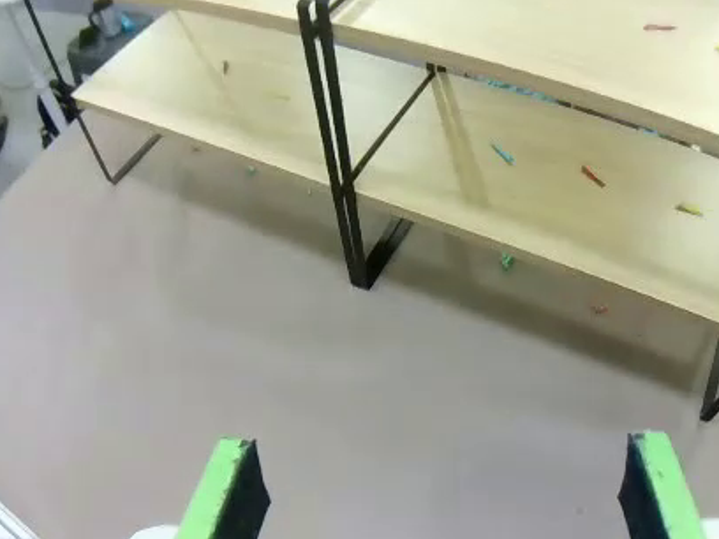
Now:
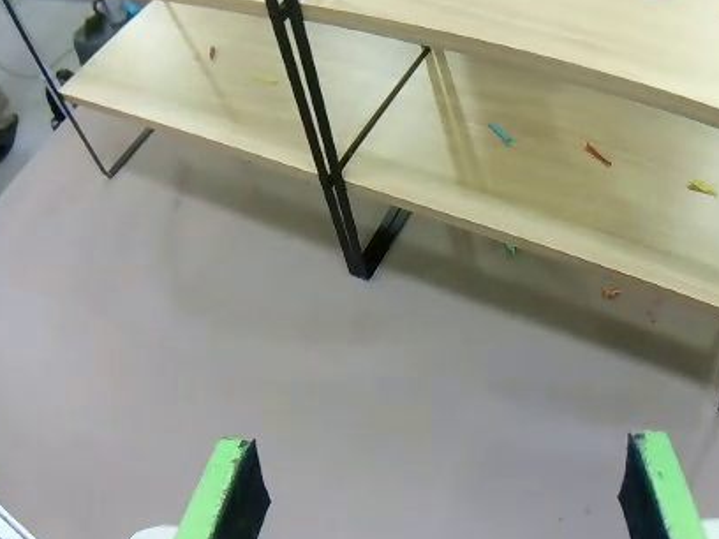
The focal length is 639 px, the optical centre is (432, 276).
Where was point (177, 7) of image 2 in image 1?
[192, 22]
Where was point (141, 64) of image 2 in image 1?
[155, 74]
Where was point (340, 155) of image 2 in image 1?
[353, 168]
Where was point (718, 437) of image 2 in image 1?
[701, 444]
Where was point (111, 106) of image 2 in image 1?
[125, 112]
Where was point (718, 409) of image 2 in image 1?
[699, 417]
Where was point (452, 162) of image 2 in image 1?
[455, 178]
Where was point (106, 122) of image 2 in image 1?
[115, 128]
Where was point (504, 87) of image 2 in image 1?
[505, 111]
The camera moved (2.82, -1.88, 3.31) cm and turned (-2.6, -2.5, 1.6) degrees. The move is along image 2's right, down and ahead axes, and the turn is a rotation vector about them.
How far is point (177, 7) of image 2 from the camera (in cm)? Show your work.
In image 1: (192, 22)
Lens distortion: too large to triangulate
Depth ≈ 72.5 cm
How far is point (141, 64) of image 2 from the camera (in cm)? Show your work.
In image 1: (155, 74)
Lens distortion: too large to triangulate
Depth ≈ 66.9 cm
